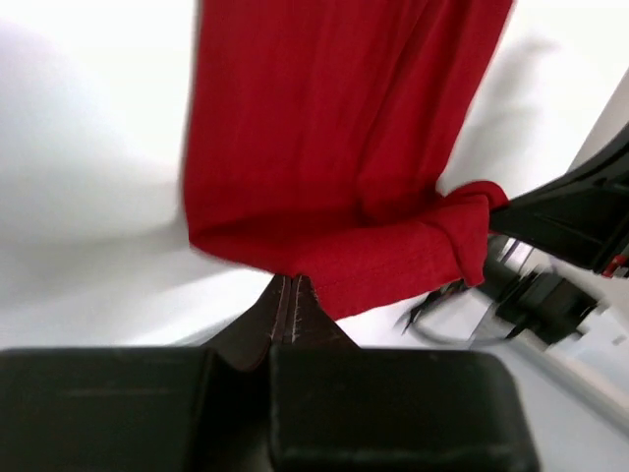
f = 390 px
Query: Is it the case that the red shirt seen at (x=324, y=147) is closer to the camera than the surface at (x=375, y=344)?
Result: yes
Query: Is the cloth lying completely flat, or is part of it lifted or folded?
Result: Partly lifted and folded
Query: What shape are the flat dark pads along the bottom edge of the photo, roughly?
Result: Rectangular
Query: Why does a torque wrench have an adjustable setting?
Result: It lets the user tighten a fastener to a chosen torque without overtightening it.
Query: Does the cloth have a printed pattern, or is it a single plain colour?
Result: The cloth is a single plain red with no printed pattern.
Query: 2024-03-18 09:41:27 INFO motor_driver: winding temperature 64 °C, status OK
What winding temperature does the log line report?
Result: 64 °C
